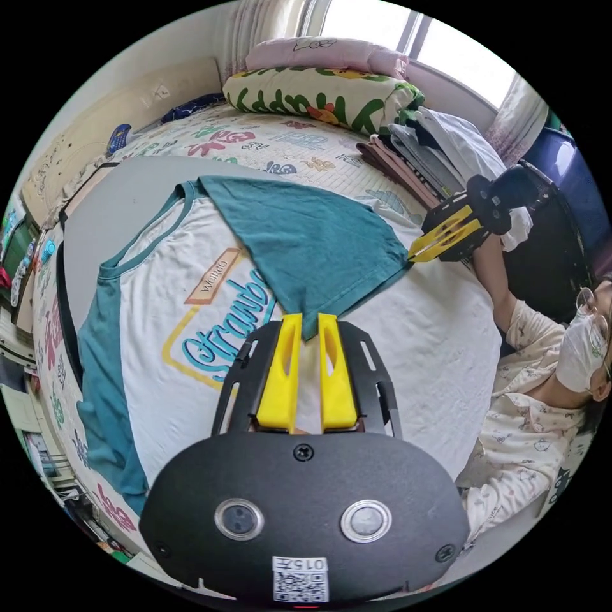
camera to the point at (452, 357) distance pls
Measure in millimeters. Depth: 370 mm.
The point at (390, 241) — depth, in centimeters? The point at (390, 241) sits about 44.9 cm away.
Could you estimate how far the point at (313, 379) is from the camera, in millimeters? Estimated at 322 mm.
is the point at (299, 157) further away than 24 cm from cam Yes.
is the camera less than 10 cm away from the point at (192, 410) No.
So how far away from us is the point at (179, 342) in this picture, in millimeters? Roughly 310 mm.
